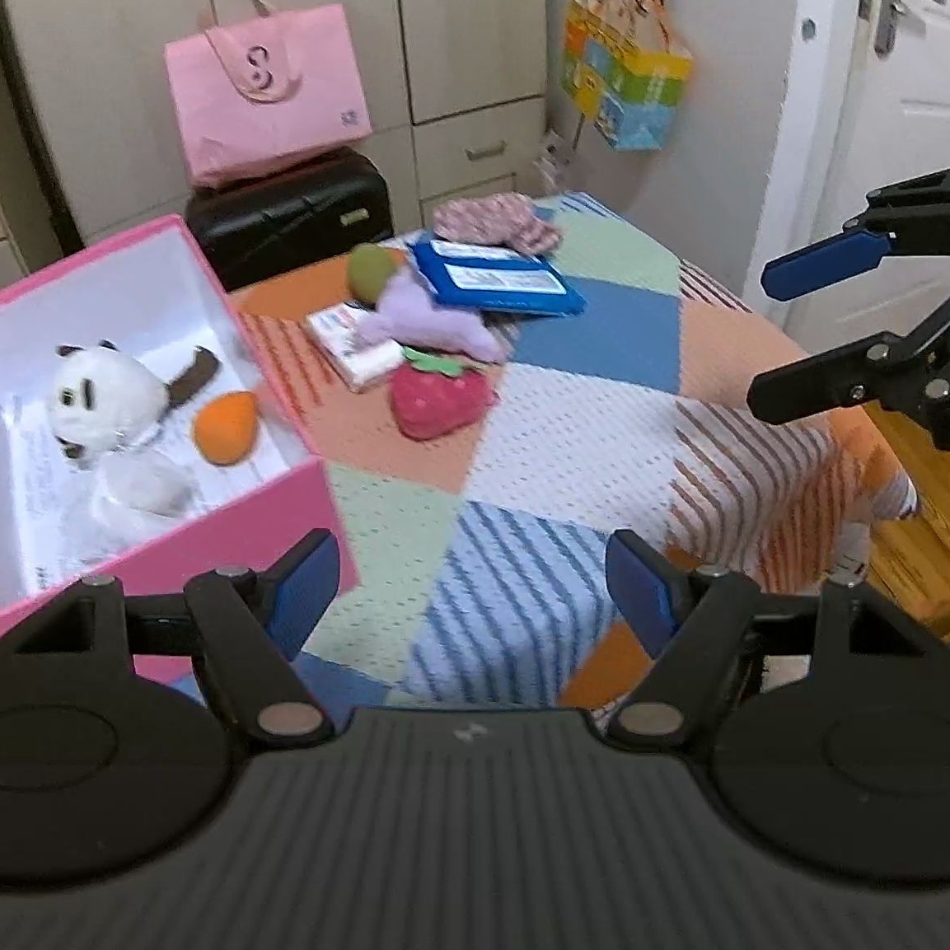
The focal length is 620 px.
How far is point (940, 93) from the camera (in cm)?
78.5
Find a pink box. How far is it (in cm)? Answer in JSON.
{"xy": [3, 526], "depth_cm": 31.3}
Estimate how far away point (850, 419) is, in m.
0.398
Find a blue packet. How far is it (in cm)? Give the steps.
Position in the image: (465, 277)
Endpoints: (414, 265), (581, 296)
Span in the image = √((581 - 414)² + (296 - 265)²) = 170 px
Real span ≈ 13.2 cm
Distance from the camera = focal length × real span / span in the image = 620 × 13.2 / 170 = 48.1 cm
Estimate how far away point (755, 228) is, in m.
0.909
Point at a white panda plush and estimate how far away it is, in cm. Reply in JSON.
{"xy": [104, 404], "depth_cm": 35.0}
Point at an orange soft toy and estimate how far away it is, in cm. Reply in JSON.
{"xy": [227, 422], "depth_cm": 36.4}
